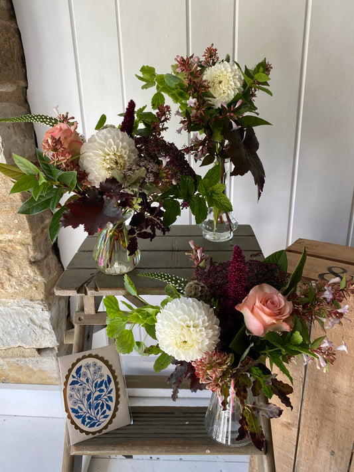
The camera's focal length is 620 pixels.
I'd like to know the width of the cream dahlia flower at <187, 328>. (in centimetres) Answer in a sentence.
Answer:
For the cream dahlia flower at <187, 328>, the width is 9.5 centimetres.
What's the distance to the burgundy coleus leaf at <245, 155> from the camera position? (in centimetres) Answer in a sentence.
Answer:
In camera coordinates, the burgundy coleus leaf at <245, 155> has a depth of 104.1 centimetres.
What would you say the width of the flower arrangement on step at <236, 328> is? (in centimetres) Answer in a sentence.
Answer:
For the flower arrangement on step at <236, 328>, the width is 35.9 centimetres.
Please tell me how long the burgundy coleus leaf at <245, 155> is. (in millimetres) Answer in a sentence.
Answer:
Measured end to end, the burgundy coleus leaf at <245, 155> is approximately 130 millimetres.
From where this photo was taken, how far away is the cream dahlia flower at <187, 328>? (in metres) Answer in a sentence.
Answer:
The cream dahlia flower at <187, 328> is at a depth of 0.895 metres.
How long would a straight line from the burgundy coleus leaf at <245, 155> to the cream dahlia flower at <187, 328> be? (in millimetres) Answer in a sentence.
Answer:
The segment joining the burgundy coleus leaf at <245, 155> and the cream dahlia flower at <187, 328> has a length of 321 millimetres.
